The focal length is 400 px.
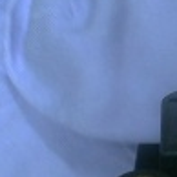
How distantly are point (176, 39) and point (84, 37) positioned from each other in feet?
0.12

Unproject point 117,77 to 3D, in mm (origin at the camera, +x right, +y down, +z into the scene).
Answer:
(12, -4, 153)

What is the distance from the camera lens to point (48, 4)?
16.1 cm

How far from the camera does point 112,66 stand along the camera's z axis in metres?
0.15

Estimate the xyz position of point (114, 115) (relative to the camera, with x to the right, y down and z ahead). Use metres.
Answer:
(0.010, 0.010, 0.148)

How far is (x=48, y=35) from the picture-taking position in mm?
157

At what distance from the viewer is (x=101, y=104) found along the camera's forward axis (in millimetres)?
150

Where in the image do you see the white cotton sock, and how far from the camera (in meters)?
[144, 42], 0.157 meters

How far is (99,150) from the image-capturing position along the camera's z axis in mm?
148

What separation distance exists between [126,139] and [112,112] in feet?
0.04

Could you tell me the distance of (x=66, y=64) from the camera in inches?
6.06

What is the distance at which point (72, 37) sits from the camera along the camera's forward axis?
156 mm

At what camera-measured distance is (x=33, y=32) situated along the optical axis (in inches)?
6.25
